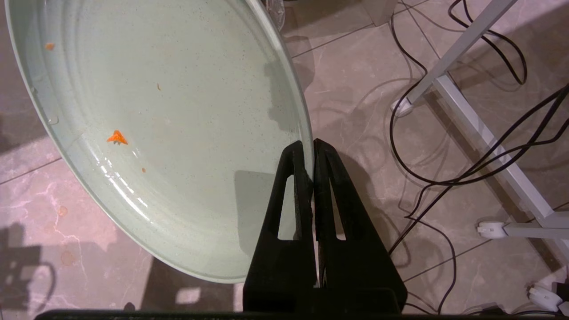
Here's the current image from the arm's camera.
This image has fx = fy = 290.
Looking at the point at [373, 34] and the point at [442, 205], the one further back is the point at [373, 34].
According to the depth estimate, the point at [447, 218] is 64.3 cm from the camera.
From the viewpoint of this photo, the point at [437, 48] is 73.4 cm away.
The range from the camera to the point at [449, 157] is 67.0 cm.
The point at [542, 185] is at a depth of 65.6 cm.
